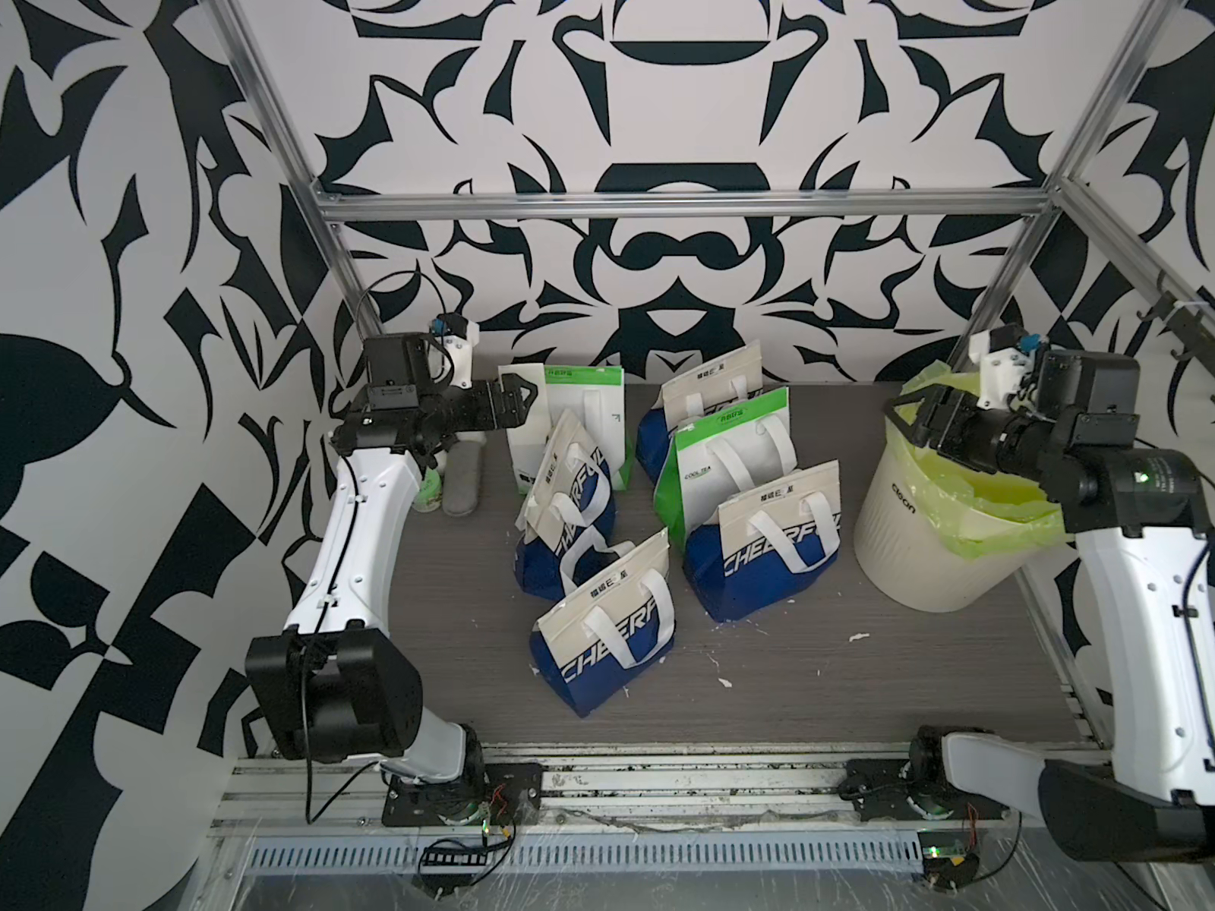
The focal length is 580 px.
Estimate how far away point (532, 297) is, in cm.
112.5
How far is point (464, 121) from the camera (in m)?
0.88
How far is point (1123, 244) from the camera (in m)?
0.80
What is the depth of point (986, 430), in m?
0.56
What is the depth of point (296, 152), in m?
0.89
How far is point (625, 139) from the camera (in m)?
0.90
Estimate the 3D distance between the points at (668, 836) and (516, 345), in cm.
91.1
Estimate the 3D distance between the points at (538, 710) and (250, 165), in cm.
88.0
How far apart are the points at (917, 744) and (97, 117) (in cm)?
112.4
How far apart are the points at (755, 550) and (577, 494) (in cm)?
27.7
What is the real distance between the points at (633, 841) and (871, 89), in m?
1.08
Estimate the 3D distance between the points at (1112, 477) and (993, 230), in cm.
77.8
